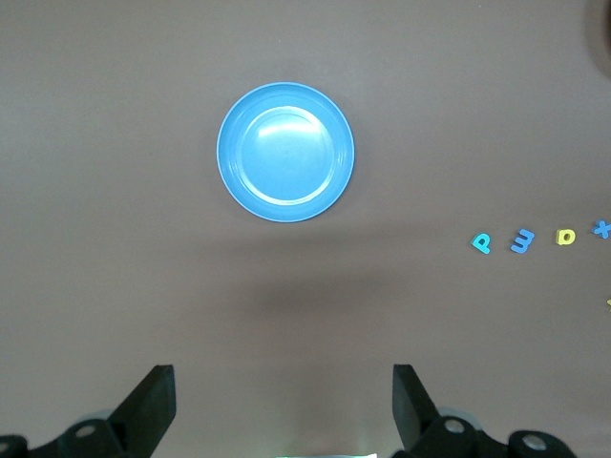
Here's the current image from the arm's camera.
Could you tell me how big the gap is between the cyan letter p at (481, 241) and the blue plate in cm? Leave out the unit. 21.7
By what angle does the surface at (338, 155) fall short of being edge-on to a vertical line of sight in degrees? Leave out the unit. 68
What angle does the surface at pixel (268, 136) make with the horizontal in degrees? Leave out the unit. 1
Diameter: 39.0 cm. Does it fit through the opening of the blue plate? no
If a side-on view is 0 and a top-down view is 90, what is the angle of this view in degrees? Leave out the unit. 79
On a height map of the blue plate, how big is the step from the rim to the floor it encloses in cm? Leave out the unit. 1.7
